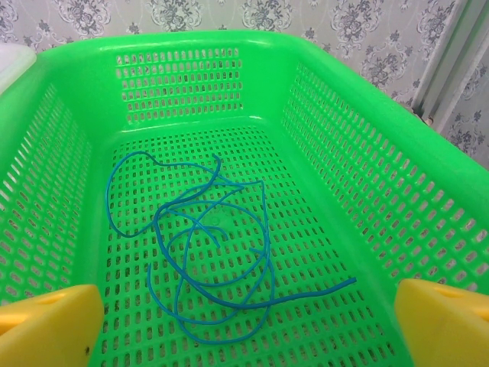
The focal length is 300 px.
The green plastic basket at (376, 202): still ahead of the fingertips after they advance 8 cm in the direction they face?
Answer:
Yes
I need to line up with the green plastic basket at (376, 202). How far sideways? Give it in centimetres. Reply in plain English.
Answer:
Taken left-right from the claw, the green plastic basket at (376, 202) is located 9.2 cm right.
